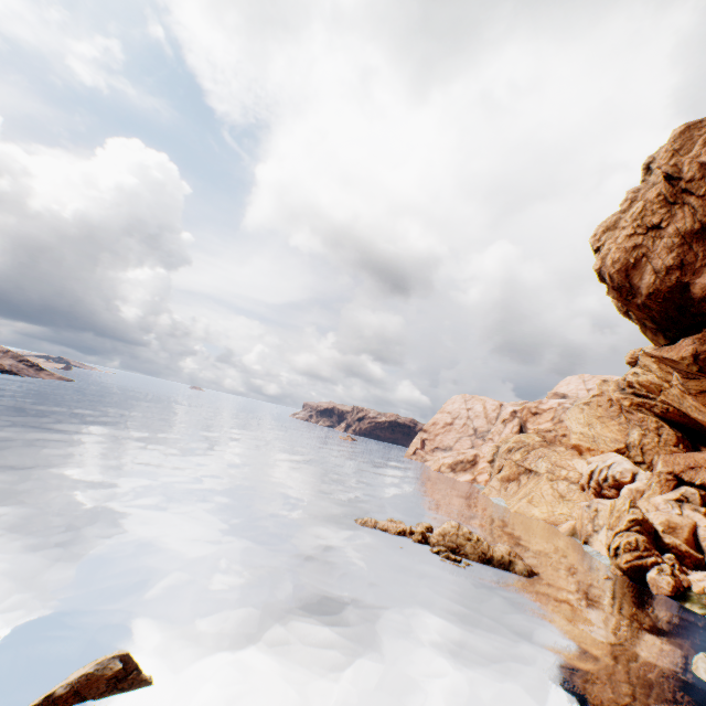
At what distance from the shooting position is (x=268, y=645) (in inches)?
623

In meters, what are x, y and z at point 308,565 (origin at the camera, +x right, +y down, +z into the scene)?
(-3.12, 14.81, 24.62)

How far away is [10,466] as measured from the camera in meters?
30.7

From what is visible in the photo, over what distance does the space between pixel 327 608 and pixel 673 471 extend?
1968 inches

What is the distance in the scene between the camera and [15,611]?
1450cm

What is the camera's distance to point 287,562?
80.0ft

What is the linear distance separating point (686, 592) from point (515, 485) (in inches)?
1516

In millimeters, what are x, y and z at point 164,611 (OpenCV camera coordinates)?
(-8816, 12126, 16547)

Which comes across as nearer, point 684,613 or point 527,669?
point 527,669

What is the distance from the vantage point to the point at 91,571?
18.3 m

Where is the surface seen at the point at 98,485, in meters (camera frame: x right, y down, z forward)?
(-22.15, 11.58, 30.75)

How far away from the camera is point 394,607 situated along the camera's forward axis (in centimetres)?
2155

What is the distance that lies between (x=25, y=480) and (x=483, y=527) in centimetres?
4904

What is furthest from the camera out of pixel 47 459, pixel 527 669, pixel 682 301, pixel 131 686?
pixel 47 459

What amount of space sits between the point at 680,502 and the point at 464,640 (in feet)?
135

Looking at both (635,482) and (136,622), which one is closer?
(136,622)

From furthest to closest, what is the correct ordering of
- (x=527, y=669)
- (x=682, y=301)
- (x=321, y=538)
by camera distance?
1. (x=321, y=538)
2. (x=682, y=301)
3. (x=527, y=669)

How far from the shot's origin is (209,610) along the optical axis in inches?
683

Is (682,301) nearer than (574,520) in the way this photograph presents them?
Yes

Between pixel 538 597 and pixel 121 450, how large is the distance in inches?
1874

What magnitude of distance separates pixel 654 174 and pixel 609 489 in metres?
49.2

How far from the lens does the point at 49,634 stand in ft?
45.0

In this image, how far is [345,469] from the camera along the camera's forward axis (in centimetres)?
6925
